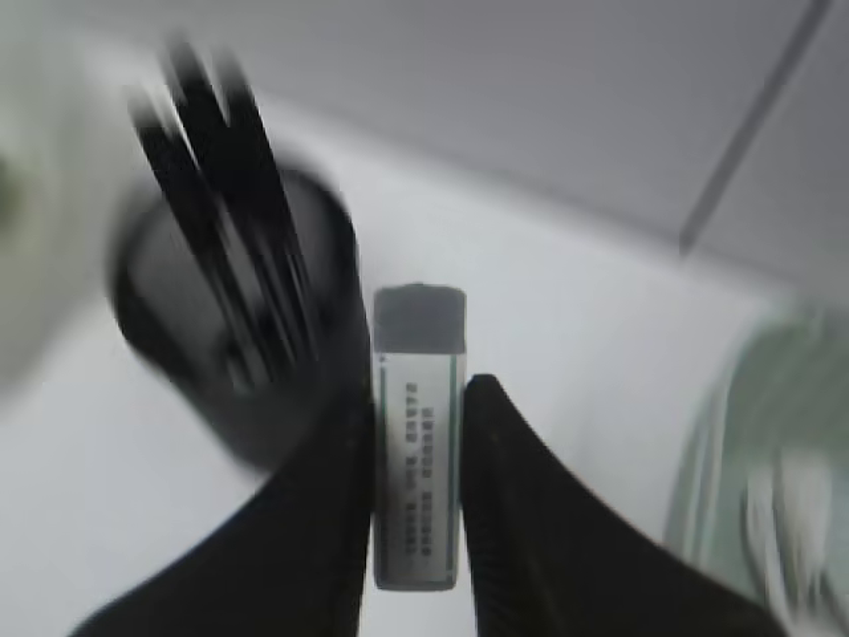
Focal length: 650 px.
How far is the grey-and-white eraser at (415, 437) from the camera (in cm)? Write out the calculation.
Physical size ≈ 1.3 cm
Edges: (378, 437), (459, 437)
Size in the image = 459 − 378 = 81 px
Depth = focal length × physical size / size in the image = 650 × 1.3 / 81 = 10.4 cm
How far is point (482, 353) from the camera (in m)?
0.279
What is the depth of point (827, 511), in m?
0.248
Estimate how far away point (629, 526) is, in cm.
7.4
